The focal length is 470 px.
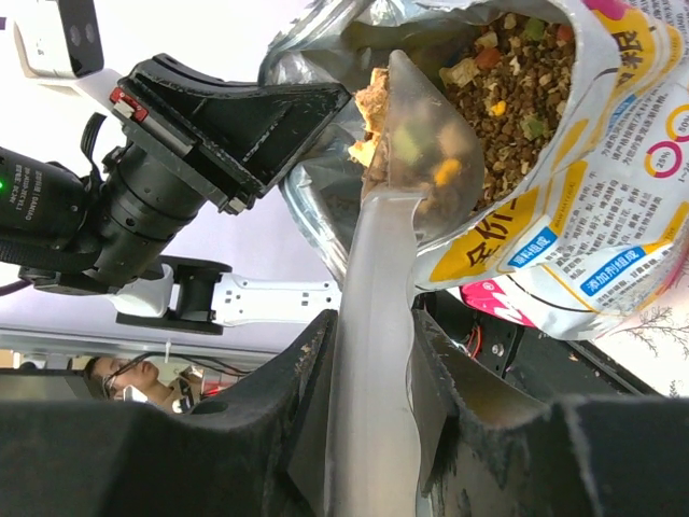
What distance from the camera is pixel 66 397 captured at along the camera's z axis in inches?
25.99

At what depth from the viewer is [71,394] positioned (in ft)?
2.17

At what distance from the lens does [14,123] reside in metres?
0.68

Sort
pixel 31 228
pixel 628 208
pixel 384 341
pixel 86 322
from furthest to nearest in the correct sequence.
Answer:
pixel 86 322, pixel 31 228, pixel 628 208, pixel 384 341

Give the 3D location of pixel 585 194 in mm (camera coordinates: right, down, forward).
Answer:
(127, -34, 236)

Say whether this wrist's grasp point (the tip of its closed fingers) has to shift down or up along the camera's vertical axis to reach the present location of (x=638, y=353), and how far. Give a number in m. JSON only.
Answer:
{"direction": "down", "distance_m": 0.053}

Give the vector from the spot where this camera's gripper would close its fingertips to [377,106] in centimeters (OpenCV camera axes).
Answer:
(0.3, -7.9, 3.1)

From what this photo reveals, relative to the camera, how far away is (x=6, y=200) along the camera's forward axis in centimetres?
26.7

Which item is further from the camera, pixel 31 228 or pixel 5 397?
pixel 5 397

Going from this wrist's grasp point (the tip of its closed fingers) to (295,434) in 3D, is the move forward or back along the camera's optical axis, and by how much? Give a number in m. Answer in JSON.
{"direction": "back", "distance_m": 0.078}

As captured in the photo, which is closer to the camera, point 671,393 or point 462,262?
point 462,262

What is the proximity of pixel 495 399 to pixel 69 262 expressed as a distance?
306 mm

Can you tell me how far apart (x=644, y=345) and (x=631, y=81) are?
0.745ft

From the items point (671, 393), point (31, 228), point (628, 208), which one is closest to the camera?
point (628, 208)

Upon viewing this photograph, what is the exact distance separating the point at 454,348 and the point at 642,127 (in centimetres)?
19.1

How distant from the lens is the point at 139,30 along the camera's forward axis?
26.71 inches

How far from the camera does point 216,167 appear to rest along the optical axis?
0.972ft

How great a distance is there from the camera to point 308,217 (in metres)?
0.27

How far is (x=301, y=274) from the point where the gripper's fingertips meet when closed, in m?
0.70

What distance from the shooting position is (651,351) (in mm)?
328

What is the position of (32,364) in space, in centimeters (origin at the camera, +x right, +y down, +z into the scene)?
(-49.6, 16.9, 77.0)

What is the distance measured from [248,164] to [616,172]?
0.21 metres

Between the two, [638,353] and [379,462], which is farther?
[638,353]

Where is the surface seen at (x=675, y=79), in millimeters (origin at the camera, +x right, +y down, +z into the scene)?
(158, -86, 211)

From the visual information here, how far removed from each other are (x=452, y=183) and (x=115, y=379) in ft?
2.62

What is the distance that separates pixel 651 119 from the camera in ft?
0.72

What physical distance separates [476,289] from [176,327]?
398 mm
